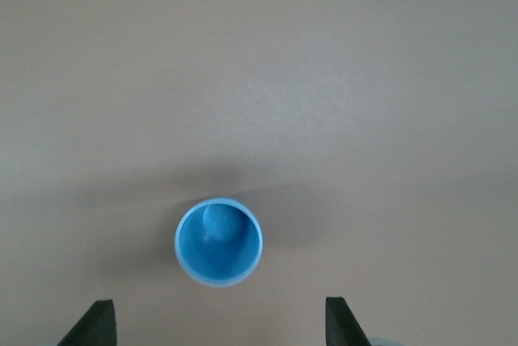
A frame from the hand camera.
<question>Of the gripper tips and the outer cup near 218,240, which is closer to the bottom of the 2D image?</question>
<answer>the gripper tips</answer>
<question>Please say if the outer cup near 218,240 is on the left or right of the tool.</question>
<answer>left</answer>
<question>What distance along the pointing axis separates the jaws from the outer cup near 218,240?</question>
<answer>around 27.0 centimetres</answer>
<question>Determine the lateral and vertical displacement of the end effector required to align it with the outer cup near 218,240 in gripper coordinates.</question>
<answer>left 1.8 centimetres / down 5.2 centimetres</answer>
